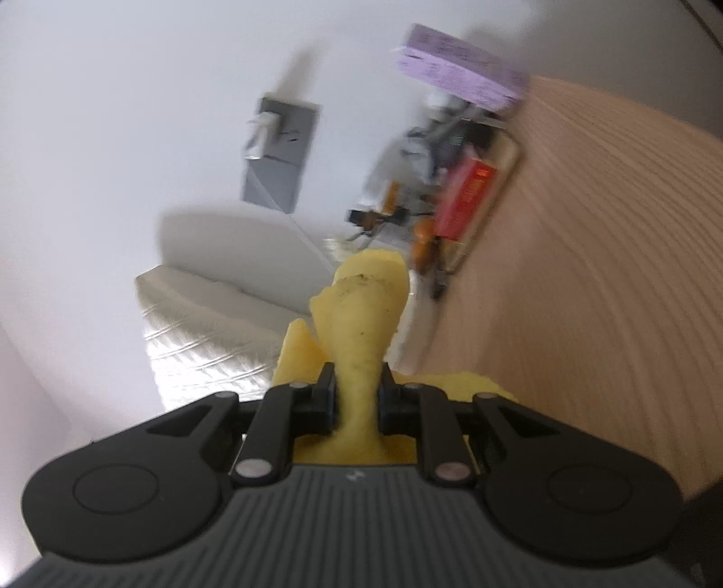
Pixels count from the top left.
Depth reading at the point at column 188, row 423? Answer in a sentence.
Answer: The camera is 2.8 inches from the point at column 188, row 423.
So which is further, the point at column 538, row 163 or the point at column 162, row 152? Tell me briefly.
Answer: Probably the point at column 162, row 152.
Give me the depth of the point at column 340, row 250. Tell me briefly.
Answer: About 15.7 inches.
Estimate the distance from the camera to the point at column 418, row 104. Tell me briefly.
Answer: About 14.8 inches from the camera.
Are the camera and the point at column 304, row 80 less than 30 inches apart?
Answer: Yes
